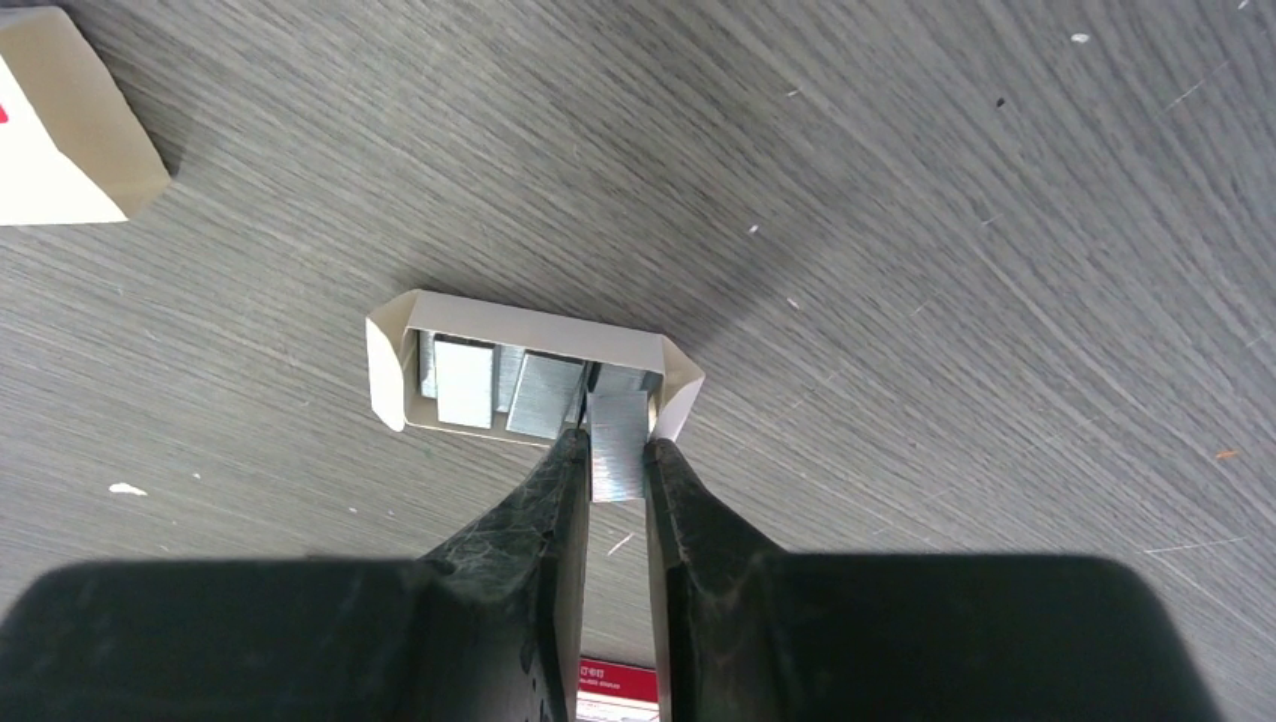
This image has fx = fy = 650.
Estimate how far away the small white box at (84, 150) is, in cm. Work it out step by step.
Physical size ~ 2.8 cm
Endpoints: (84, 41), (84, 221)
Size in pixels = 221 - 41 = 180 px
Distance = focal length * physical size / size in pixels = 650 * 2.8 / 180 = 10.1 cm
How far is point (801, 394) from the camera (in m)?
0.160
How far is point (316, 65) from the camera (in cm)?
10.4
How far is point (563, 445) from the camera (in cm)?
13.3
